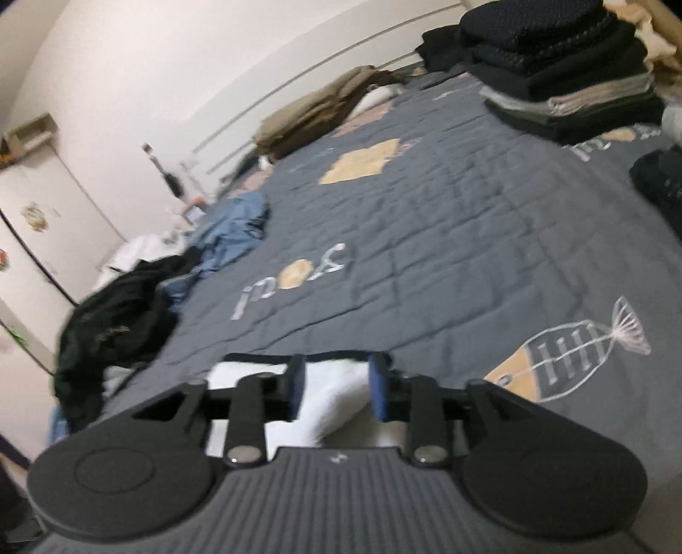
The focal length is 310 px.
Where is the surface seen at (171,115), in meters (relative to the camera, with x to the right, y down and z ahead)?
(-1.004, -1.023, 1.512)

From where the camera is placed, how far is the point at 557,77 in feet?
0.92

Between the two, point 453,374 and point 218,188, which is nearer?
point 453,374

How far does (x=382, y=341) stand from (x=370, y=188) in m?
0.37

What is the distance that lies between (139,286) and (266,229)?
1.087ft

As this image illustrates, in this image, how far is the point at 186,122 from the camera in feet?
5.02

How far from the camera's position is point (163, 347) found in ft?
1.84

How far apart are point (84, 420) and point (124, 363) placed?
0.21 m

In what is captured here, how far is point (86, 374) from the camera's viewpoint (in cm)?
52.4

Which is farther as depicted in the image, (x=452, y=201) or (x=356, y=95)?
(x=356, y=95)

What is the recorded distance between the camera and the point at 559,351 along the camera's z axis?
18.1 centimetres

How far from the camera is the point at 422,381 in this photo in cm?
9.2

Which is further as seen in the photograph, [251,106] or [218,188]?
[218,188]

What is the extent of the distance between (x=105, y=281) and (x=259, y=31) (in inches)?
55.45

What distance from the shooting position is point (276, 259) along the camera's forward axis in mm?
560

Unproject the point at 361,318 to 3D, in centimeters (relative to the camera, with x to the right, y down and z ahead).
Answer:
(2.3, 3.5, 33.3)

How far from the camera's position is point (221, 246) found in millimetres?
734

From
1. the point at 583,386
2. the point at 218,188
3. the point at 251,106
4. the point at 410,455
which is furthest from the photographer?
the point at 218,188

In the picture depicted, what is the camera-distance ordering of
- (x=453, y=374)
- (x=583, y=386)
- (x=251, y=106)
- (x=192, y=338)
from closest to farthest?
(x=583, y=386) → (x=453, y=374) → (x=192, y=338) → (x=251, y=106)

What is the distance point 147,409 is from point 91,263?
2509 mm

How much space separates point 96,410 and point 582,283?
855 millimetres

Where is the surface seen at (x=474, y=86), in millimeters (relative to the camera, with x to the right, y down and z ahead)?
(405, -599, 753)

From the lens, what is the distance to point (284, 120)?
47.84 inches
